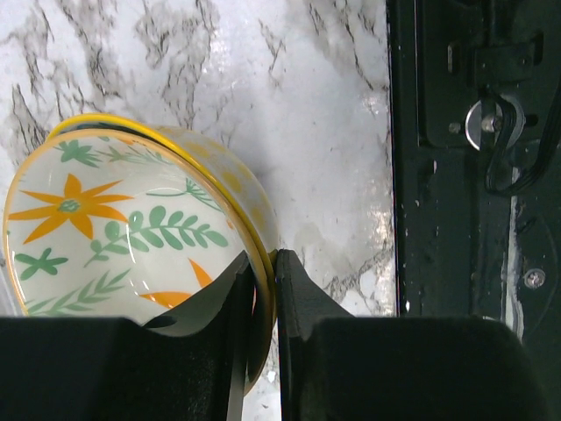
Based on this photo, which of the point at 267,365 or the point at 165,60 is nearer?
the point at 165,60

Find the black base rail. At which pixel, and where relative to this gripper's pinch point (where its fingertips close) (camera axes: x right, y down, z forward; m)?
(473, 175), offset (0.114, -0.041, 0.043)

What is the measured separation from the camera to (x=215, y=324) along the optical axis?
2.86 inches

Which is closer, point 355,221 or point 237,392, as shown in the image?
point 237,392

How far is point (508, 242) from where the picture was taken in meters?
0.199

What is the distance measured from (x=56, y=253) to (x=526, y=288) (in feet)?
0.838

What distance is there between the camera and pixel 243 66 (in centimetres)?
18.5

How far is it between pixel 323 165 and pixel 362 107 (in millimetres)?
38

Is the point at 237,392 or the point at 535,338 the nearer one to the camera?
the point at 237,392

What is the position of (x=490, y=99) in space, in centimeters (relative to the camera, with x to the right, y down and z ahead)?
(10.8, -6.1, 17.8)

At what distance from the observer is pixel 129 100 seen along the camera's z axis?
0.191m

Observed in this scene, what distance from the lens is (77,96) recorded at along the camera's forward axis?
0.627 ft

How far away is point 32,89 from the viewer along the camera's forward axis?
191 mm

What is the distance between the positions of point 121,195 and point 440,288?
0.619ft

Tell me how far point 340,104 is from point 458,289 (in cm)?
13.3

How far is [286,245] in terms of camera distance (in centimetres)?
20.7

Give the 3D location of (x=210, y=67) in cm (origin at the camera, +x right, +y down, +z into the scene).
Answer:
(-4.0, -8.0, 18.5)

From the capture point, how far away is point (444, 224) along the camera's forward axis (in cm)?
20.0

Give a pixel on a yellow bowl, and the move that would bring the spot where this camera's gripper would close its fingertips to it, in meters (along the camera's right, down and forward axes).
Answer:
(132, 220), offset (-0.070, -0.016, 0.026)
